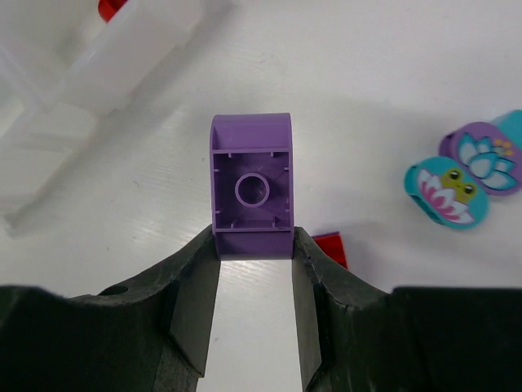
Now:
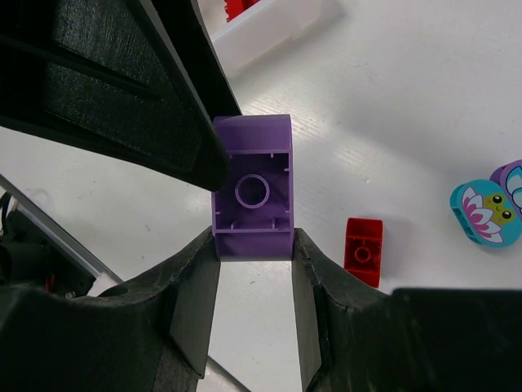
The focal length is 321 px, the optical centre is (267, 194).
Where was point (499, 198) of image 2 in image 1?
[456, 173]
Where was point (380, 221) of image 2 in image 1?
[337, 233]
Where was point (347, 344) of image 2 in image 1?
on the gripper
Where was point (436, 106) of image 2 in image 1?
[361, 86]
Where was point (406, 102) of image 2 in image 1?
[327, 90]
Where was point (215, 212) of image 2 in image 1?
moved
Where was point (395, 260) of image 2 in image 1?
[365, 270]
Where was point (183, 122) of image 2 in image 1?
moved
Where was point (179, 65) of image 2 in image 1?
moved
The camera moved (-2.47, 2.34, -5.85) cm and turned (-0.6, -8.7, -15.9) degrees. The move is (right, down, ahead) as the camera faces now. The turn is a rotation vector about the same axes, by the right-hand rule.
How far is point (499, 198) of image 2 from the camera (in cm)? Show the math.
Same point in image 1: (456, 173)
Lens distortion: small
Corrected for the turn = (456, 173) rotated by (0.6, 8.7, 15.9) degrees = (527, 233)
Disparity in y = 233 - 198 = 35 px
Pixels from centre = 233 - 194 = 39 px
Depth = (focal length * move down - pixels from centre * move ahead) / disparity = (321 * 2.34 - 39 * (-5.85)) / 35 = (751.14 - (-228.15)) / 35 = 979.29 / 35 = 28.0 cm
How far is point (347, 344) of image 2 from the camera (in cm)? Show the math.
Same point in image 1: it moves with the camera, so can't triangulate
Estimated depth ≈ 5.2 cm
